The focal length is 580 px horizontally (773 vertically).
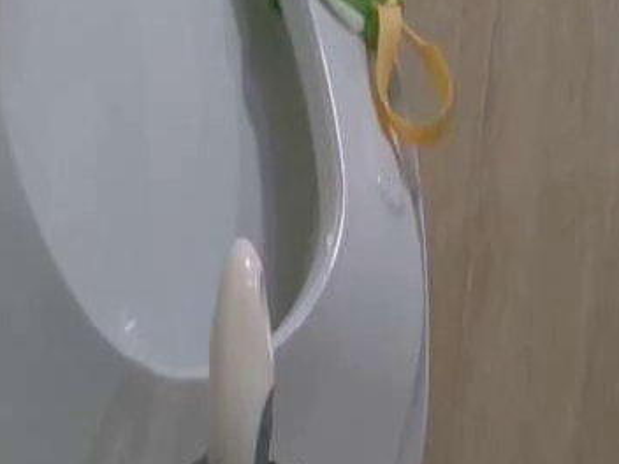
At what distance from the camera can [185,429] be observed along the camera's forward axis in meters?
0.247

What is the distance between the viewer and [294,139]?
376 millimetres

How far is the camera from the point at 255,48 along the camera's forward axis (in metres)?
0.401

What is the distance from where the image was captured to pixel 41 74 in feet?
0.925

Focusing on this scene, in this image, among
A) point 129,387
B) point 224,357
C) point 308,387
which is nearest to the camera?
point 224,357

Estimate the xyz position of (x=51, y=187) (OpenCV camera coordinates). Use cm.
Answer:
(-13.0, -1.8, 27.3)

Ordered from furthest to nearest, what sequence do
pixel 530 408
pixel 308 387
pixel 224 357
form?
pixel 530 408 > pixel 308 387 > pixel 224 357

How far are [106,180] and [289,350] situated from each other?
121 mm

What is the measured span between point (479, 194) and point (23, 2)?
0.538 m

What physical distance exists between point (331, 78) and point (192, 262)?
0.395 feet

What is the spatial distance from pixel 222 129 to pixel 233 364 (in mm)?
213

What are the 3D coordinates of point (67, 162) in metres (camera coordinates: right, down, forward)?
(-0.126, -0.028, 0.283)

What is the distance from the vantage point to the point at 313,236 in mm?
339

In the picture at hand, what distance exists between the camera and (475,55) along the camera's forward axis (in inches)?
29.85

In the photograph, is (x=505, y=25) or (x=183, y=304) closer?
(x=183, y=304)

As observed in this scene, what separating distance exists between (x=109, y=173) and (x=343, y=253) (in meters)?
0.132

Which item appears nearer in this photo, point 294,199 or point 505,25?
point 294,199

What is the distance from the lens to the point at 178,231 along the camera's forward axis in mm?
328

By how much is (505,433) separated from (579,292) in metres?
0.126

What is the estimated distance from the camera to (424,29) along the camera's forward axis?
0.832 metres

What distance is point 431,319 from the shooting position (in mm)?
685

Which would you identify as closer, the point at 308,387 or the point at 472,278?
the point at 308,387

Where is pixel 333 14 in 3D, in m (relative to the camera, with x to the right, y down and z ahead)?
(0.013, -0.105, 0.389)
